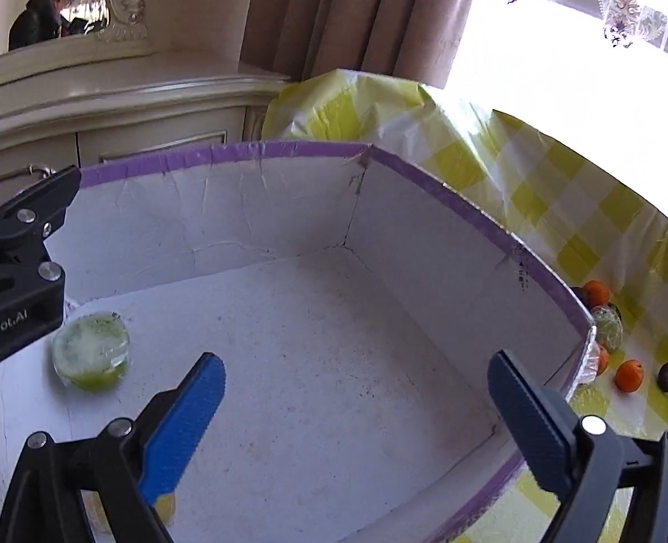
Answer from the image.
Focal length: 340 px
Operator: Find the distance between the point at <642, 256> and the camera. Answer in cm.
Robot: About 34.2 cm.
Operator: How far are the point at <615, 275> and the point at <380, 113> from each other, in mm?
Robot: About 412 mm.
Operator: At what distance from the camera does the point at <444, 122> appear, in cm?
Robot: About 34.2 cm.
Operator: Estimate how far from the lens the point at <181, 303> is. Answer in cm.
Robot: About 26.7 cm.
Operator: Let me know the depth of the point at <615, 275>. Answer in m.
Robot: About 0.381 m.
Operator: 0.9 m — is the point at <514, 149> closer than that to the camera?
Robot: Yes.
